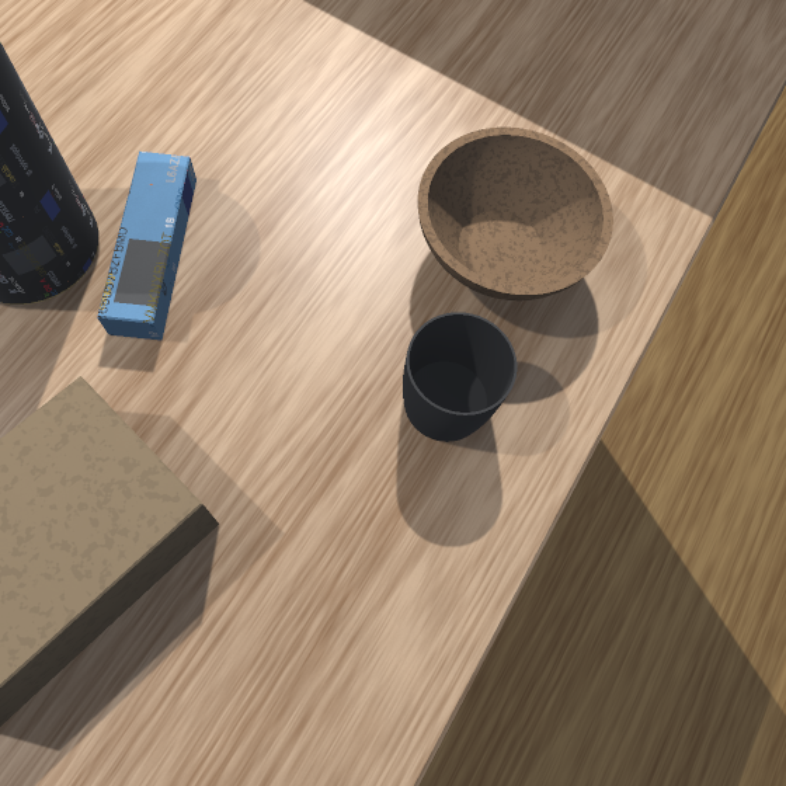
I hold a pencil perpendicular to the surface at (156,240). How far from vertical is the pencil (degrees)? 0 deg.
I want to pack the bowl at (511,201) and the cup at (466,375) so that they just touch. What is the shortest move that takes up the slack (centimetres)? 1.8 cm.
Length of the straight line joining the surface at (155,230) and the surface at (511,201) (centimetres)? 17.4 cm.
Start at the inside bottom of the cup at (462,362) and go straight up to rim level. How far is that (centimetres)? 4.4 cm.
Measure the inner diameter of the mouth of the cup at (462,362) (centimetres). 4.3 cm.
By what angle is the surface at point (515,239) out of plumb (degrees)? 90 deg.
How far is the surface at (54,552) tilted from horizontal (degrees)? 0 deg.
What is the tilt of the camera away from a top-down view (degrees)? 21 deg.
